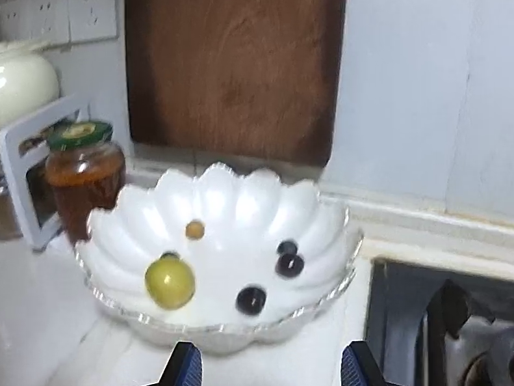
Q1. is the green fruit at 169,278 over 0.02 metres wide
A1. yes

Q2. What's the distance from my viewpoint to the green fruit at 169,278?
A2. Approximately 36.2 centimetres.

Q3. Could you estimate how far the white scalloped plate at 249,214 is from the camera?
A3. 50.7 centimetres.

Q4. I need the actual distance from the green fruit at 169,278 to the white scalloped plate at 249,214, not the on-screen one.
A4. It comes to 17.4 centimetres.

